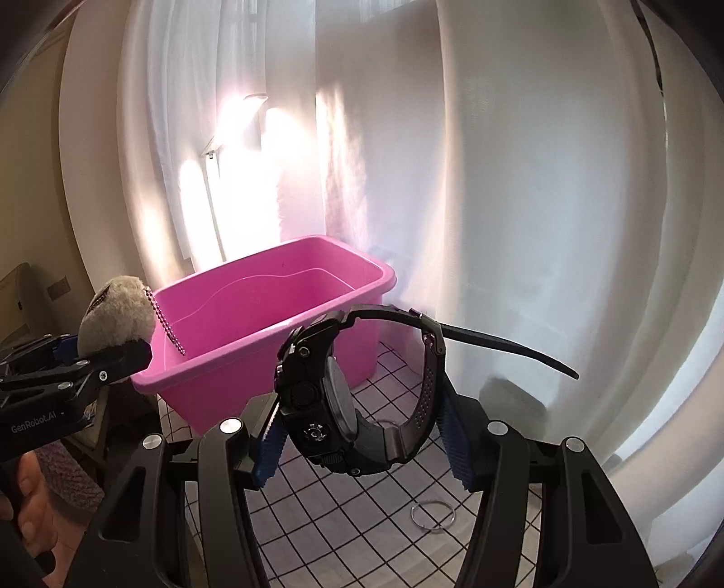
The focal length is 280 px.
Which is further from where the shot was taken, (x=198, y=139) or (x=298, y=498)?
(x=198, y=139)

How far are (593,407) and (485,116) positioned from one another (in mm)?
316

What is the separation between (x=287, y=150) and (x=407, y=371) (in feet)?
1.410

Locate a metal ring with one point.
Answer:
(433, 516)

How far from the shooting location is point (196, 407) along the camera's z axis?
0.914ft

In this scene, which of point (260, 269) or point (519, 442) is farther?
point (260, 269)

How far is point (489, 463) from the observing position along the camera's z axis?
62 millimetres

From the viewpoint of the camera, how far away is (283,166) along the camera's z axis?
0.424 metres

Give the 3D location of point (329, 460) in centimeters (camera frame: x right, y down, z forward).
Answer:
(-1.2, 5.5, 9.0)

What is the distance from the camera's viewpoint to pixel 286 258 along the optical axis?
0.499m

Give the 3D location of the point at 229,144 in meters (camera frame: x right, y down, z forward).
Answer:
(-0.320, -0.388, 0.523)

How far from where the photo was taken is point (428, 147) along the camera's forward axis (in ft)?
0.956

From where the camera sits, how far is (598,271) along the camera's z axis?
178 mm

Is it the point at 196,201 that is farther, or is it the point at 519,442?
the point at 196,201

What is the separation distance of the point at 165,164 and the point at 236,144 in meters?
0.180

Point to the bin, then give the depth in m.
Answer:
(254, 294), 0.492 m

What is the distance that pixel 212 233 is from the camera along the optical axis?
2.069 feet

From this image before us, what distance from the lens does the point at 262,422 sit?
2.93 inches

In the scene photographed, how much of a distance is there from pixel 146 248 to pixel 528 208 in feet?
2.415
